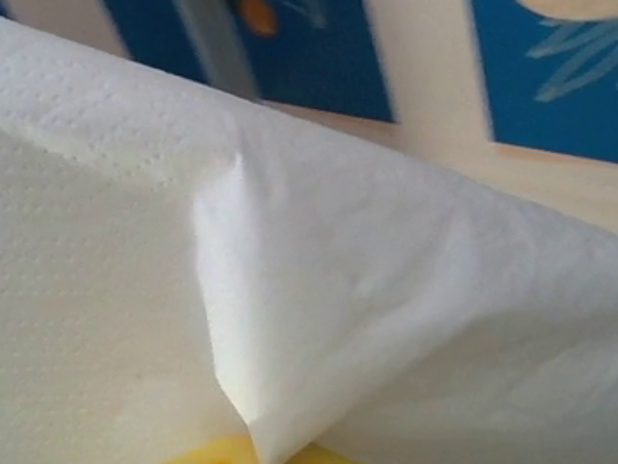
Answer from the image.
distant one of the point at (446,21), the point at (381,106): the point at (381,106)
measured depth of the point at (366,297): 3.5 inches
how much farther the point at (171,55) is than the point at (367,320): 32.4 inches
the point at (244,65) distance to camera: 37.9 inches
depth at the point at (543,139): 27.6 inches
